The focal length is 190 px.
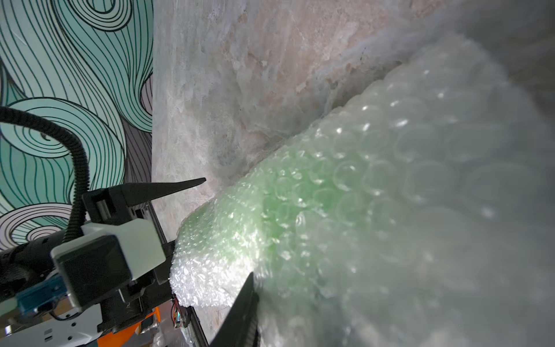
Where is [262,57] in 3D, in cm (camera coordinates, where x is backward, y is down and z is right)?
(-18.3, -10.0, -1.8)

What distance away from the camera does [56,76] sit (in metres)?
0.42

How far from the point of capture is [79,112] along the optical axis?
0.47 metres

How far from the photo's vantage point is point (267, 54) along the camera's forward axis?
178mm

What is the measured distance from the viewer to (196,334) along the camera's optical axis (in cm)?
42.6

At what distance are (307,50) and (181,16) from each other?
26.1cm

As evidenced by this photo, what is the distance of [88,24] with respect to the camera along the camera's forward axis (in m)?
0.41

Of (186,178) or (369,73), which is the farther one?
(186,178)

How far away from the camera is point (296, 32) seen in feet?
0.50

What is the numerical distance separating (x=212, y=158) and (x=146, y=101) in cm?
40.8

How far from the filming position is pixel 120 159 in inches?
22.16

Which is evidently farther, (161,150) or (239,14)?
(161,150)

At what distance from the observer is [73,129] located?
476 mm

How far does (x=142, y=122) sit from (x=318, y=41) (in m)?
0.58

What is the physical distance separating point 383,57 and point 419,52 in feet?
0.06

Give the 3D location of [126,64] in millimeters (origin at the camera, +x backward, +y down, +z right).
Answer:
(-471, -242, -378)

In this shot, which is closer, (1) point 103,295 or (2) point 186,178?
(1) point 103,295
